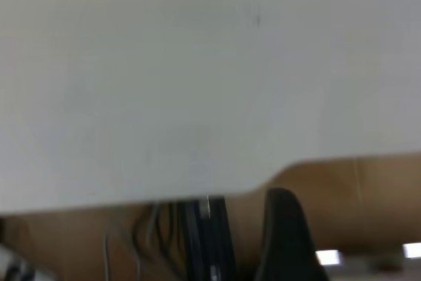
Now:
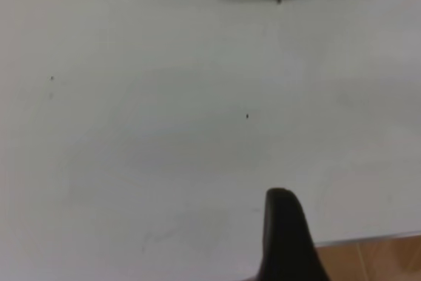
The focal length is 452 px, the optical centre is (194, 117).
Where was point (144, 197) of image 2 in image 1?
[148, 112]
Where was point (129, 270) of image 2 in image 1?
[134, 182]
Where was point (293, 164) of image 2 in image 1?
[301, 82]
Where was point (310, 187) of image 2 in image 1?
[316, 107]
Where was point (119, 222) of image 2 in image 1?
[124, 136]
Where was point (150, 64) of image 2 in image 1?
out of view
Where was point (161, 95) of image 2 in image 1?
[166, 0]
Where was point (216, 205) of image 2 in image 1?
[220, 123]
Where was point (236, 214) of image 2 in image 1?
[240, 132]
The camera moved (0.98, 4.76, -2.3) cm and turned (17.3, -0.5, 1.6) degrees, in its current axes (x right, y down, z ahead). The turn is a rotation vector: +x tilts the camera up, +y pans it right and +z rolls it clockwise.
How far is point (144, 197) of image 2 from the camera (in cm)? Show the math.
In image 1: (148, 112)
Lens distortion: small
Without the rotation = (148, 112) rotated by (-17.3, 0.5, -1.6) degrees = (152, 254)
Shift in y = 254 − 197 = 57 px
Pixels from centre = 254 − 117 = 137 px
Depth = (focal length × move down − pixels from centre × move ahead) ÷ shift = (452 × 4.76 − 137 × (-2.3)) ÷ 57 = (2151.52 − (-315.1)) ÷ 57 = 2466.62 ÷ 57 = 43.3 cm
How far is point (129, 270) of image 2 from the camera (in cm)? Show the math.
In image 1: (134, 182)
Lens distortion: small
Without the rotation = (134, 182) rotated by (-17.3, 0.5, -1.6) degrees = (136, 334)
Shift in y = 334 − 270 = 64 px
Pixels from centre = 334 − 117 = 217 px
Depth = (focal length × move down − pixels from centre × move ahead) ÷ shift = (452 × 4.76 − 217 × (-2.3)) ÷ 64 = (2151.52 − (-499.1)) ÷ 64 = 2650.62 ÷ 64 = 41.4 cm
